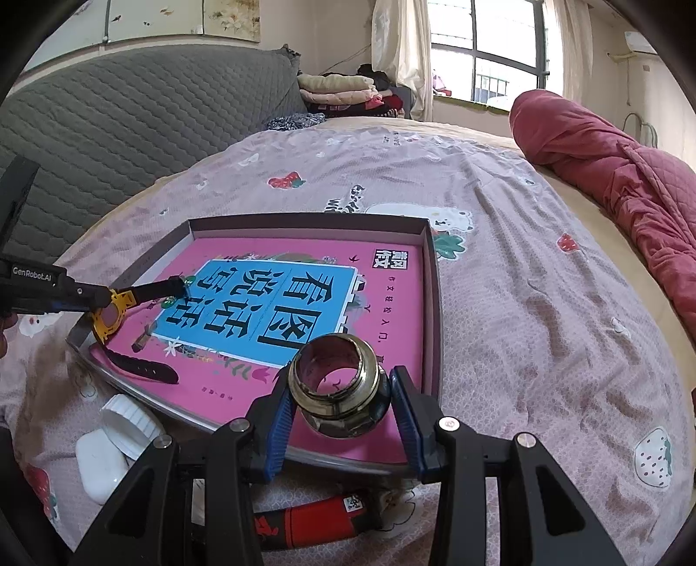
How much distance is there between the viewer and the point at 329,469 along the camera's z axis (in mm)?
89

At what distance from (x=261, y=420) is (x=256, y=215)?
259 mm

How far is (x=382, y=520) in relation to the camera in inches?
3.68

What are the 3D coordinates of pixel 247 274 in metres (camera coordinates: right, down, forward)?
(-0.092, -0.029, 0.240)

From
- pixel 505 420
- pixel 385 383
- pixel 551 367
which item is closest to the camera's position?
pixel 385 383

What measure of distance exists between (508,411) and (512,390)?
17mm

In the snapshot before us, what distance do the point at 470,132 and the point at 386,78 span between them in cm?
130.8

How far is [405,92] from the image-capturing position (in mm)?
1797

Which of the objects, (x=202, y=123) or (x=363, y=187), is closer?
(x=363, y=187)

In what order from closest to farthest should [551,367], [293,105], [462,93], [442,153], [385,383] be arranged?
[385,383] → [551,367] → [442,153] → [293,105] → [462,93]

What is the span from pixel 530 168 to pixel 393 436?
0.73 metres

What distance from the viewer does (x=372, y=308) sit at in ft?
0.65

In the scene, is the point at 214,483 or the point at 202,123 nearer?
the point at 214,483

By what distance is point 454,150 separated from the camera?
0.55 metres

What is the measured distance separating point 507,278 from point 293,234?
0.23 m

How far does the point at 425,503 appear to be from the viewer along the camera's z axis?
97 mm

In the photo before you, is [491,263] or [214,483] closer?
[214,483]

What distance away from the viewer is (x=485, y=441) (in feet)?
0.22

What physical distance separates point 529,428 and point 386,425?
97 millimetres

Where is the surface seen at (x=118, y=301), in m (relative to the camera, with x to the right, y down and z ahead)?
(-0.215, -0.003, 0.186)

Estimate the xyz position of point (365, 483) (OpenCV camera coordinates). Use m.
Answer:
(0.009, 0.080, 0.101)

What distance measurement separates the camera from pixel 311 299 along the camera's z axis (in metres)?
0.21

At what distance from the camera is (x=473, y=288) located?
22.0 centimetres
